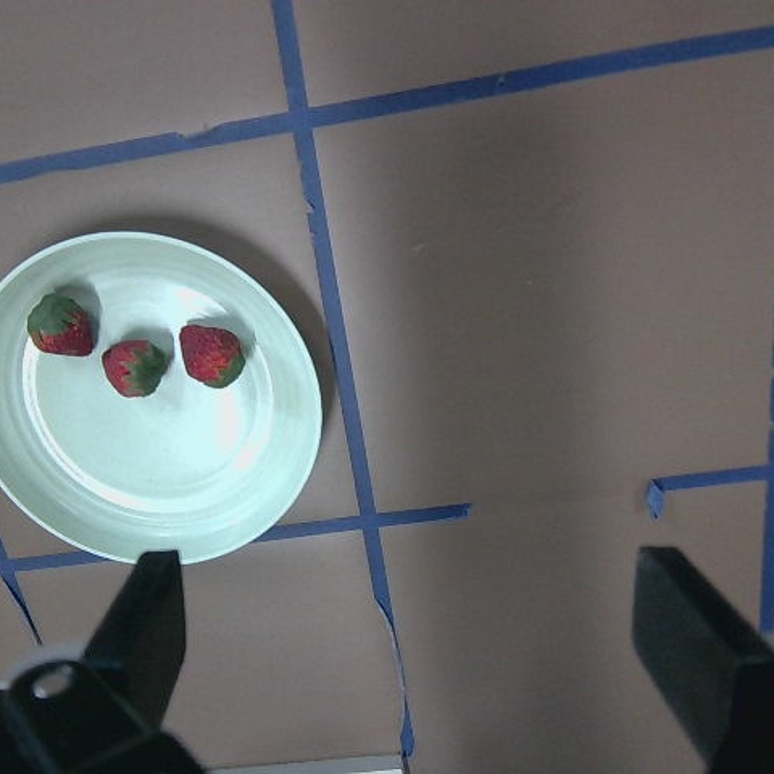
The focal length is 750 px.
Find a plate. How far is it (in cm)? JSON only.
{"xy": [187, 468], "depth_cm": 44.2}
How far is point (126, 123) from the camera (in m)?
0.381
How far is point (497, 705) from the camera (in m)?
0.507
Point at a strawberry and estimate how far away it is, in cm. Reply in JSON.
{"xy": [213, 358], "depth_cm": 39.0}
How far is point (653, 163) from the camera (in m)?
0.376
